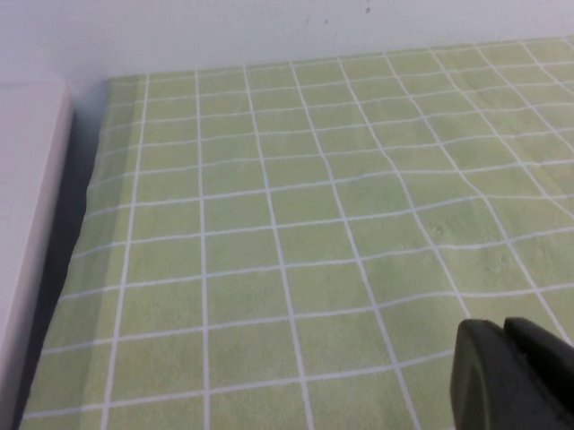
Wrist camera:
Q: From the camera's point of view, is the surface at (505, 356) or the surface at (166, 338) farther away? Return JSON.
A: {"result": "surface at (166, 338)"}
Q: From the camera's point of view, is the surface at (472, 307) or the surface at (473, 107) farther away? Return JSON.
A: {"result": "surface at (473, 107)"}
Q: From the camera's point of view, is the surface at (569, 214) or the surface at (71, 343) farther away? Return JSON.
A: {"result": "surface at (569, 214)"}
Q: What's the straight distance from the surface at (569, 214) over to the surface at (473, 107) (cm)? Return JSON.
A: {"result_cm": 15.9}
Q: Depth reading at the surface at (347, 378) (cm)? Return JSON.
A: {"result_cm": 28.4}
